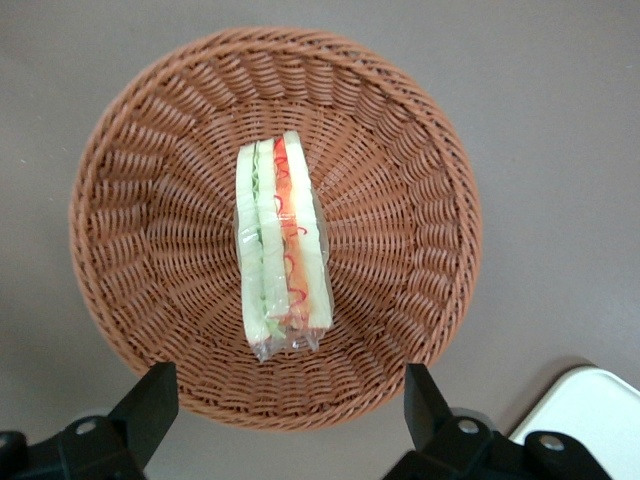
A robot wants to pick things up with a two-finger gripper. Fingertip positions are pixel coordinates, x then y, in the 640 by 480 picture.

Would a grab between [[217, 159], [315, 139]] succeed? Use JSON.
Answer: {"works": false, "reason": "off_balance"}

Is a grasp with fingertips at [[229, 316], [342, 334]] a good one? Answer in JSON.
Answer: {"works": true}

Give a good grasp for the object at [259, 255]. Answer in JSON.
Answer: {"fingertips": [[230, 297], [346, 270]]}

